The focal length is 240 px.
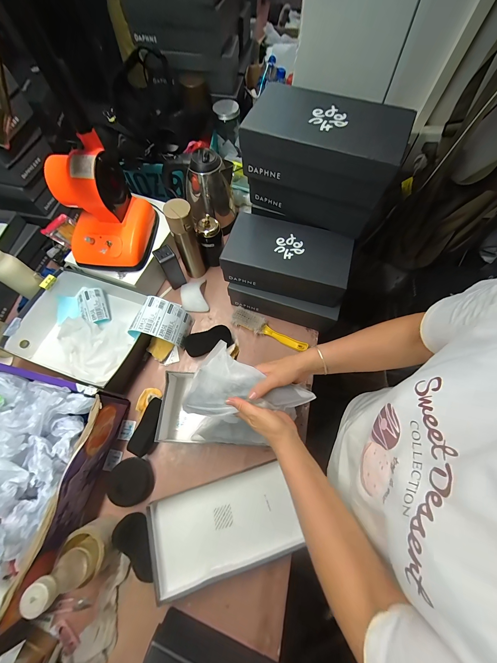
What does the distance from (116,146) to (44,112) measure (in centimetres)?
36.8

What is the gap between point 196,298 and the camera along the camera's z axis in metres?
0.699

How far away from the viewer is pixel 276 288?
606 mm

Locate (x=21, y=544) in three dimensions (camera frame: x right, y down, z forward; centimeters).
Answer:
(-41.3, 38.8, 43.6)

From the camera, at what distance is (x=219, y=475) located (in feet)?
1.809

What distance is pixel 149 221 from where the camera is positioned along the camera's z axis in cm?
65.9

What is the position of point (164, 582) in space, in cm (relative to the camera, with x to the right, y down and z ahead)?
(-16.5, 48.9, 46.8)

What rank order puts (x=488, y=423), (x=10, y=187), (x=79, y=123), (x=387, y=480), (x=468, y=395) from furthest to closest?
1. (x=10, y=187)
2. (x=79, y=123)
3. (x=387, y=480)
4. (x=468, y=395)
5. (x=488, y=423)

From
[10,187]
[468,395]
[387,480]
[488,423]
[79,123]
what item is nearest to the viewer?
[488,423]

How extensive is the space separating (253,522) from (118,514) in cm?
29.5

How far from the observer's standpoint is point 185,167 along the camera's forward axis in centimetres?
64.9

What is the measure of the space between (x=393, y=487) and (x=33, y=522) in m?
0.595

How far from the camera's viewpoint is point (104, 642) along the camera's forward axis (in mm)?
450

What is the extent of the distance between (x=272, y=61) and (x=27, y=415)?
1320 millimetres

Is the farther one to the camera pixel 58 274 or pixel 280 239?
pixel 58 274

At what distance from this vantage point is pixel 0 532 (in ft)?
1.340

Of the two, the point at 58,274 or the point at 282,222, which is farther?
the point at 58,274

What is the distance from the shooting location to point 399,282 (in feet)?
3.401

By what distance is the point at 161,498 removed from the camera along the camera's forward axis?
1.696ft

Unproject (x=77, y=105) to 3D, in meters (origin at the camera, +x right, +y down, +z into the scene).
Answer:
(-0.325, -0.429, 0.456)

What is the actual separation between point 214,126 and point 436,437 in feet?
3.480

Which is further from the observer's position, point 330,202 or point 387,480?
point 330,202

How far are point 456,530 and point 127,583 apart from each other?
0.624m
